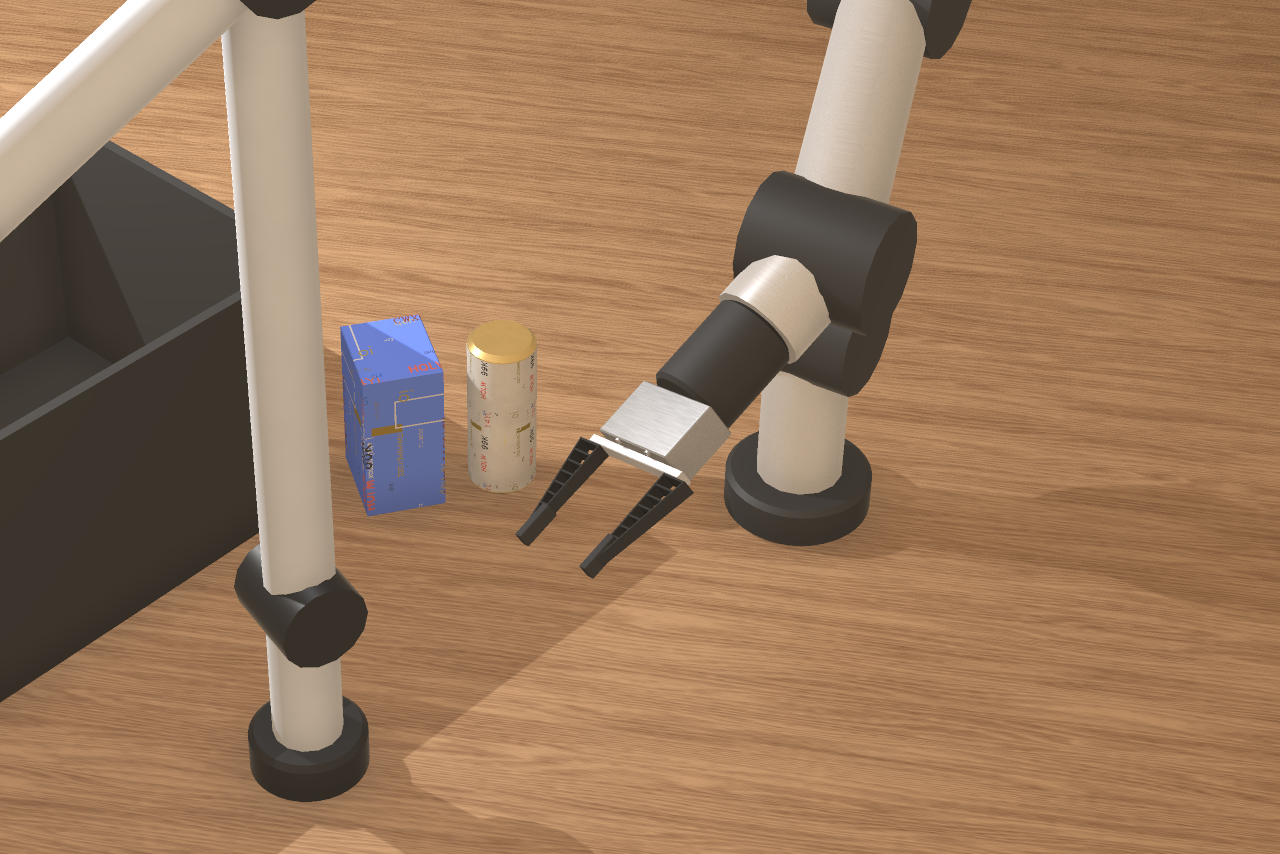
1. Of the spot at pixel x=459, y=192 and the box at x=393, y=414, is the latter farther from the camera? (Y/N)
N.
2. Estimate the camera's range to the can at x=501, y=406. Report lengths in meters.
2.19 m or so.
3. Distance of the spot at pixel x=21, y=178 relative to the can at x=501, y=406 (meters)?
Approximately 0.66 m.
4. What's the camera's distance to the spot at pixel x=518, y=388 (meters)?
Looks like 2.19 m.
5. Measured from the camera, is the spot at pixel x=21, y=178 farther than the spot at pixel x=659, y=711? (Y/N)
N.
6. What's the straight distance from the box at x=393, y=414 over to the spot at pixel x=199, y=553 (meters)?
Around 0.18 m, point to point.
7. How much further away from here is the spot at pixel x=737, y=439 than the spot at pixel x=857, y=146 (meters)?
Just about 0.38 m.
